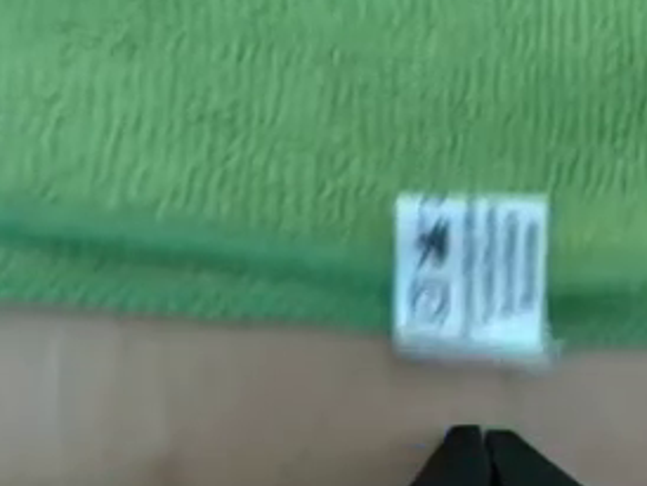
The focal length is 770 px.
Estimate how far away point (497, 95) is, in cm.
10.0
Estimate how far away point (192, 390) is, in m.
0.096
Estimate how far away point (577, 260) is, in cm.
9.9
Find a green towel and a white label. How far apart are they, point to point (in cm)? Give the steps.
Green towel: at (97, 112), depth: about 9.6 cm
White label: at (468, 237), depth: about 9.6 cm
Difference in the image plane: about 4.9 cm
Depth difference = 9.6 - 9.6 = 0.0 cm
Distance = sqrt(difference in the image plane^2 + depth difference^2) = sqrt(4.9^2 + 0.0^2) = 4.9 cm
